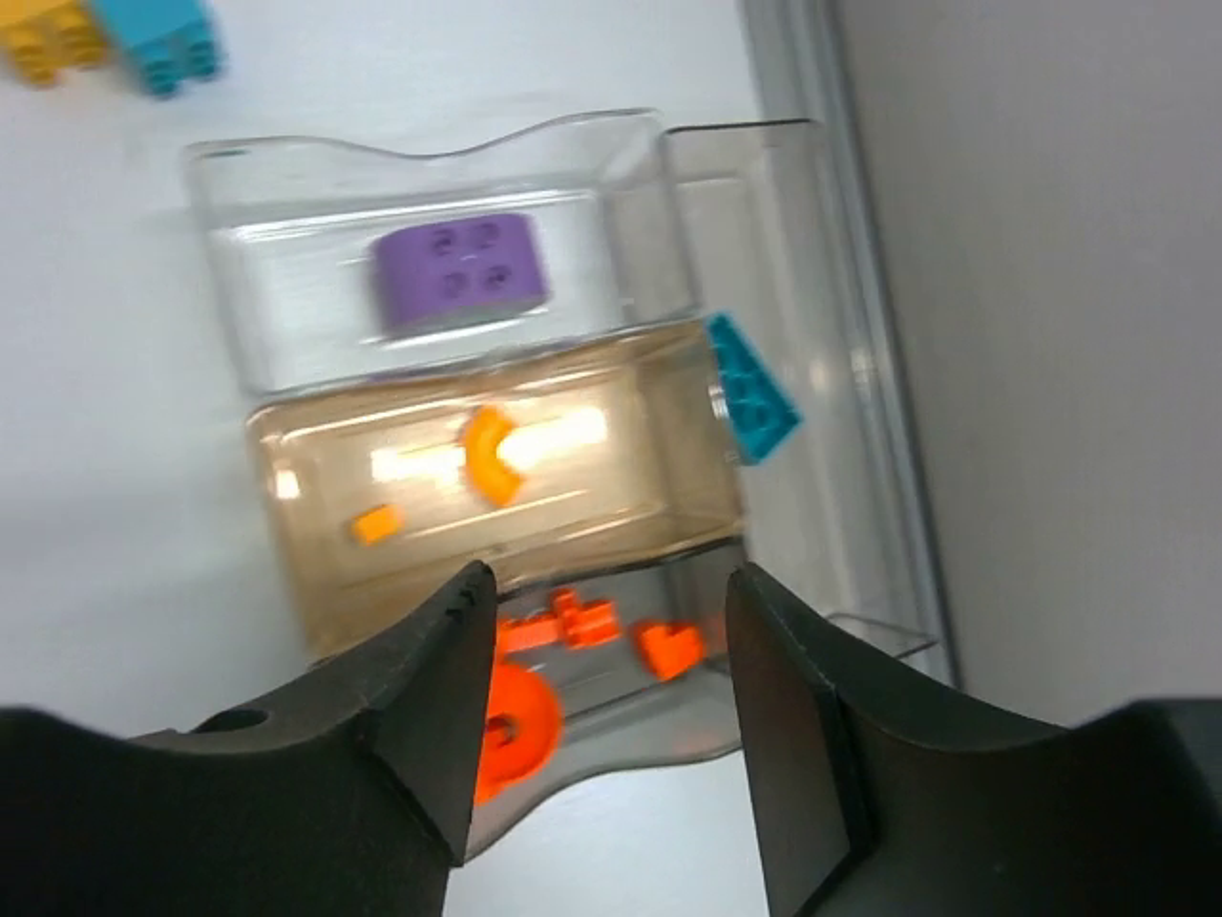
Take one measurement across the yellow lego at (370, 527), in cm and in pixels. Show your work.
True size ≈ 1.9 cm
Endpoints: (354, 536), (400, 513)
Apparent size = √((400 - 354)² + (536 - 513)²) = 51 px
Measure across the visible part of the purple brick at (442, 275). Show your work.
True size ≈ 5.9 cm
Endpoints: (378, 286), (537, 259)
Apparent size = √((537 - 378)² + (286 - 259)²) = 161 px
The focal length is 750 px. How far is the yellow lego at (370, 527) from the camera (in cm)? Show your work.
Depth = focal length · true size / apparent size = 750 · 1.9 / 51 = 27.9 cm
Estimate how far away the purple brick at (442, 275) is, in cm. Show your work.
Depth = focal length · true size / apparent size = 750 · 5.9 / 161 = 27.5 cm
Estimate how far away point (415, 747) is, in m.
0.084
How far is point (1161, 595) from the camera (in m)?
0.328
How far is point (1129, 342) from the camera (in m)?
0.318
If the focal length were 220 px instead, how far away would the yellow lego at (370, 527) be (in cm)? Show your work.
Depth = focal length · true size / apparent size = 220 · 1.9 / 51 = 8.2 cm
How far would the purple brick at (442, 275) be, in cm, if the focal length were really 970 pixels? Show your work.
Depth = focal length · true size / apparent size = 970 · 5.9 / 161 = 35.5 cm
